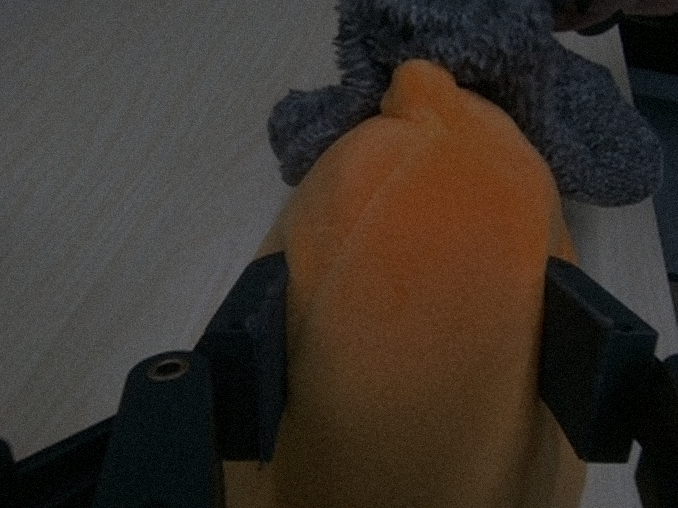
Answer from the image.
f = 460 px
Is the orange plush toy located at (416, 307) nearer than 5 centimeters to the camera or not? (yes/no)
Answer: No.
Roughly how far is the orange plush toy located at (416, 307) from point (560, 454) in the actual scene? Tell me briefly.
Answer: The distance is about 4.4 centimeters.
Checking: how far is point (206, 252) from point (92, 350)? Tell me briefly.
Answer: My estimate is 7.2 centimeters.
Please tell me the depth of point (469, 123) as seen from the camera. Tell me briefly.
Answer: That's 9.4 centimeters.
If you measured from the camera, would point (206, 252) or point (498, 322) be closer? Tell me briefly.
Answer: Looks like point (498, 322).
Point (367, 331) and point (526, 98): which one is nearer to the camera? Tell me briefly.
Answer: The closer one is point (367, 331).
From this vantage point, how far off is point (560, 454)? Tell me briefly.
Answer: Its depth is about 8.8 centimeters.
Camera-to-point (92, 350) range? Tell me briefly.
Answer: 22.7 centimeters, roughly.
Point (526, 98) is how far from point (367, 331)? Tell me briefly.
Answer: 9.2 centimeters
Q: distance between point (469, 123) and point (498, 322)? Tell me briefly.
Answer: Best guess: 4.1 centimeters.
